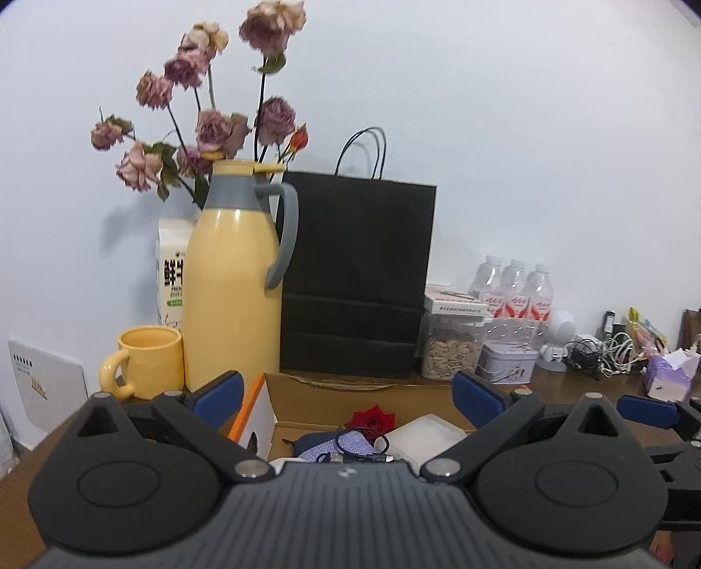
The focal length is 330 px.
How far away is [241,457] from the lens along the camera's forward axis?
0.063 metres

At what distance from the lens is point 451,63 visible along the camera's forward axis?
54.7 centimetres

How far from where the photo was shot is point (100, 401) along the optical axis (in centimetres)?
7.4

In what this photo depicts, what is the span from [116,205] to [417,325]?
0.688 metres

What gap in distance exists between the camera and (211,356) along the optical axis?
1.246 feet

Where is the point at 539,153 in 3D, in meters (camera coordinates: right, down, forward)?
(0.424, -0.308, 0.590)

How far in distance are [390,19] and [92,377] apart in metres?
1.139

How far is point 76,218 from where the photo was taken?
58.3cm

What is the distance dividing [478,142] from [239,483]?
69.7cm

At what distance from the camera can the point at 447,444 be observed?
0.289 m

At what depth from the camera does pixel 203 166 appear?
0.398 meters

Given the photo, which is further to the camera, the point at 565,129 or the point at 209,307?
the point at 565,129

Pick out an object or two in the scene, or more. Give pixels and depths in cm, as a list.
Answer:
- blue patterned pouch (346,442): 28.6 cm
- yellow thermos jug (232,298): 37.2 cm
- yellow mug (149,368): 35.5 cm

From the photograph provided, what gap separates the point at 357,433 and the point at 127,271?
62.2 centimetres

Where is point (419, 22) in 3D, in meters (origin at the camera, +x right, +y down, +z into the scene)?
(0.155, -0.593, 0.523)

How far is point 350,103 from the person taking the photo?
566 millimetres

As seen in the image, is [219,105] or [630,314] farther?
[630,314]

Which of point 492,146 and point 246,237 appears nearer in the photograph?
point 246,237
